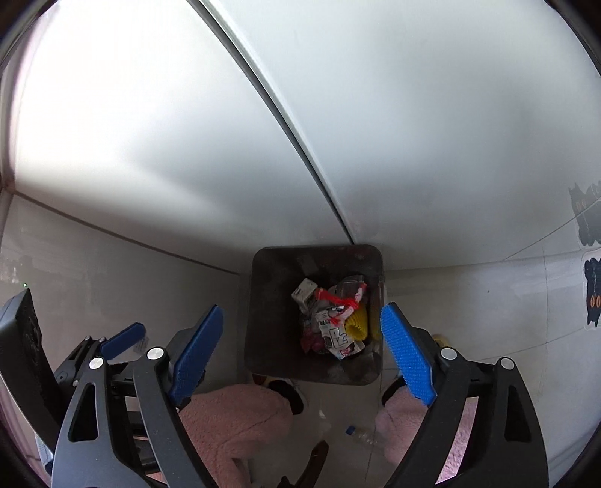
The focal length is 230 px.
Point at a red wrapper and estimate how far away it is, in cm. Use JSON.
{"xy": [334, 298], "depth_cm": 44.2}
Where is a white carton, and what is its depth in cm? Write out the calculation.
Pixel: (303, 293)
Edges: (299, 307), (311, 280)
Size in the image = sqrt((311 - 299)**2 + (307 - 280)**2) = 30 px
Real size ~ 6.0 cm
Distance from the camera = focal length * real size / size in the image = 230 * 6.0 / 30 = 46.0 cm
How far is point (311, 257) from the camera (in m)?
0.368
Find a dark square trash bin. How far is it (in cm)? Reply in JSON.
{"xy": [263, 300], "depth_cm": 36.2}
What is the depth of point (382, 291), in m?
0.290
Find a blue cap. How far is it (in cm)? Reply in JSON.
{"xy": [351, 430], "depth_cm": 50.3}
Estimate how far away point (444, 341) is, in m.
0.492
